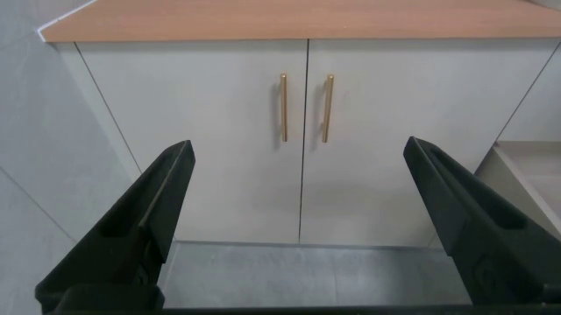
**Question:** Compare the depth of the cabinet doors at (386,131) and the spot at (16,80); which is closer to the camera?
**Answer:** Looks like the spot at (16,80).

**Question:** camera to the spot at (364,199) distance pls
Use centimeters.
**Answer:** Looks like 70.4 centimeters.

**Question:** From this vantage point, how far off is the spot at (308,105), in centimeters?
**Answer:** About 51.5 centimeters.

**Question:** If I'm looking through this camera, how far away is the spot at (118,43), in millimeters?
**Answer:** 448 millimeters.

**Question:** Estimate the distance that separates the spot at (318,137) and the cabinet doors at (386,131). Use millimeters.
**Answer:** About 128 millimeters.

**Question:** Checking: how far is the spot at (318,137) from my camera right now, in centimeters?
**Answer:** About 56.9 centimeters.

